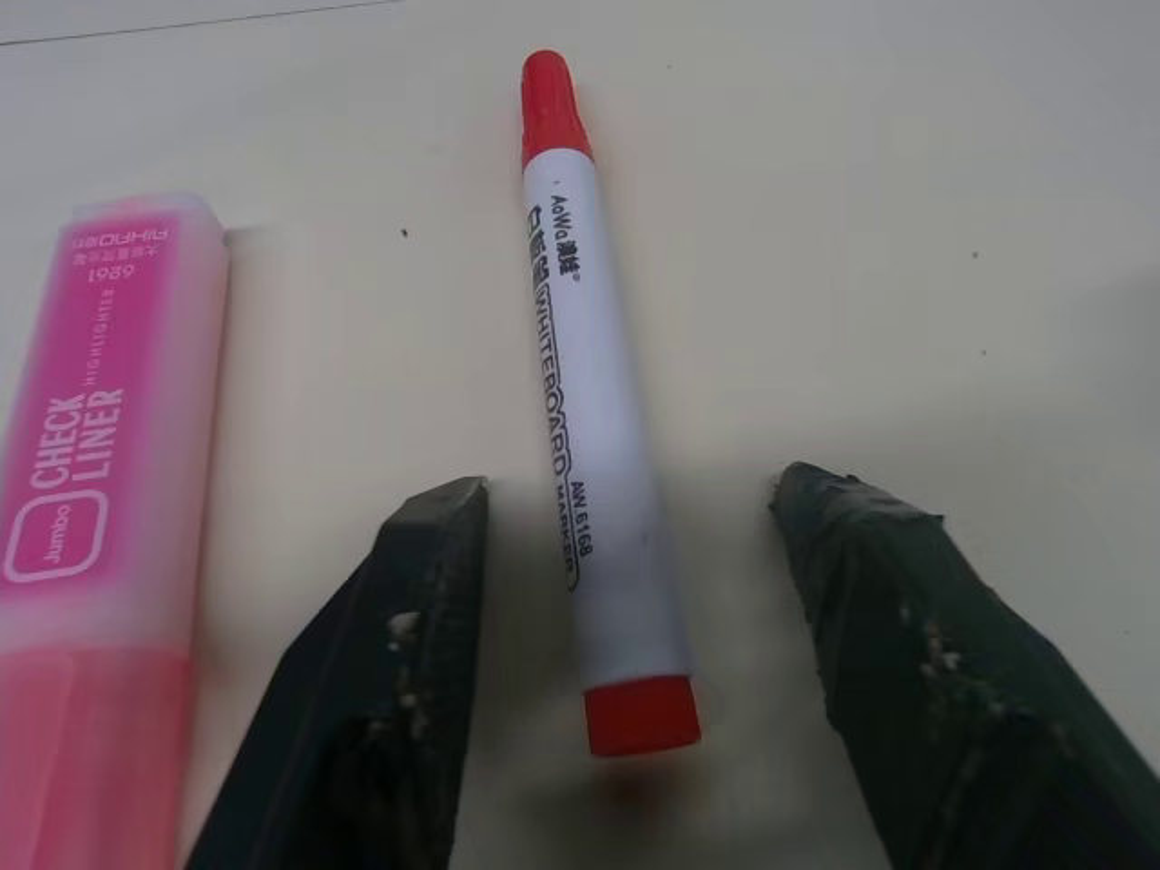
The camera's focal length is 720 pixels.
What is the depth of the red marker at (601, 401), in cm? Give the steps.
Real span ≈ 1.4 cm
Opposite edges: (544, 409), (639, 396)
Span in the image = √((639 − 544)² + (409 − 396)²) = 96 px
Depth = focal length × real span / span in the image = 720 × 1.4 / 96 = 10.5 cm
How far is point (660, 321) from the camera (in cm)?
12.2
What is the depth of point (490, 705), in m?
0.093
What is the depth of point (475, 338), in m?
0.122
